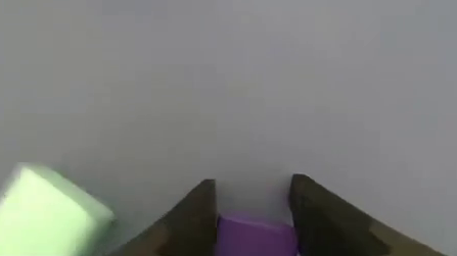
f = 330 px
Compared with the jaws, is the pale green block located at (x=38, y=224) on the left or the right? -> Looks like left.
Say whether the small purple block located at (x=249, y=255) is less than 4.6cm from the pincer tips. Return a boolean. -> true
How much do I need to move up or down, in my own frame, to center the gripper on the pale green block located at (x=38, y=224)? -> Offset is 0.3cm down.
